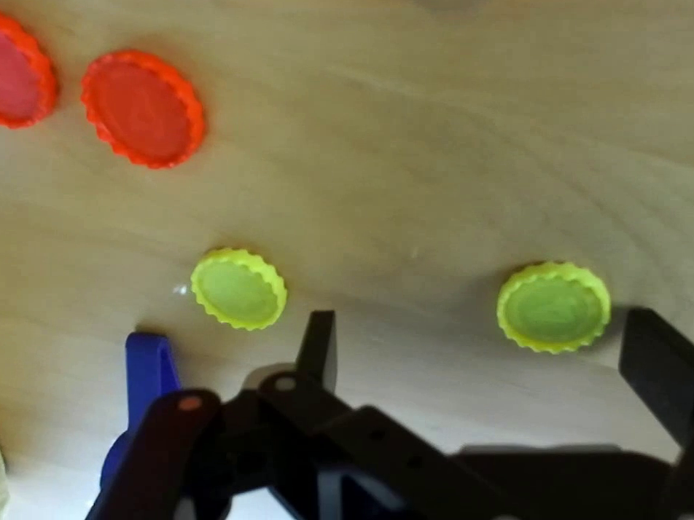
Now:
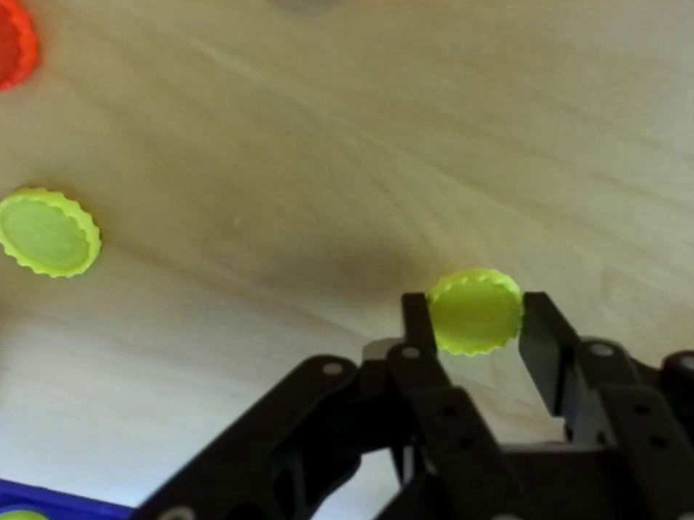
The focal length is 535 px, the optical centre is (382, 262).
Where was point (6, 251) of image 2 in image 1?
[207, 311]
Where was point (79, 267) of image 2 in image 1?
[270, 318]
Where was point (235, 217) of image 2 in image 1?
[413, 247]
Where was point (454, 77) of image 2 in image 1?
[663, 34]
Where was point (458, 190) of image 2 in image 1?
[681, 174]
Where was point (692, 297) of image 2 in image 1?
out of view
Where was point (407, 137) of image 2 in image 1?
[605, 122]
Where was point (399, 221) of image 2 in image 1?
[605, 223]
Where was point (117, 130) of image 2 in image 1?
[285, 179]
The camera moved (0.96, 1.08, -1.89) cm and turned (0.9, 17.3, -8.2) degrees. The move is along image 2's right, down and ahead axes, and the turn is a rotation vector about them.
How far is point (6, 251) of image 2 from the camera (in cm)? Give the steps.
Match in image 1: (207, 311)
Lens distortion: small
Without the rotation = (207, 311) rotated by (-0.9, -17.3, 8.2) degrees = (-6, 286)
Parallax in y = 286 − 251 = 35 px
Pixels from centre = 286 − 262 = 24 px
Depth = (focal length × move down − pixels from centre × move ahead) / parallax = (535 × 1.08 − 24 × (-1.89)) / 35 = (577.8 − (-45.36)) / 35 = 623.16 / 35 = 17.8 cm
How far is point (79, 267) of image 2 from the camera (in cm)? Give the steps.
Match in image 1: (270, 318)
Lens distortion: small
Without the rotation = (270, 318) rotated by (-0.9, -17.3, 8.2) degrees = (75, 303)
Parallax in y = 303 − 267 = 36 px
Pixels from centre = 303 − 262 = 41 px
Depth = (focal length × move down − pixels from centre × move ahead) / parallax = (535 × 1.08 − 41 × (-1.89)) / 36 = (577.8 − (-77.49)) / 36 = 655.29 / 36 = 18.2 cm
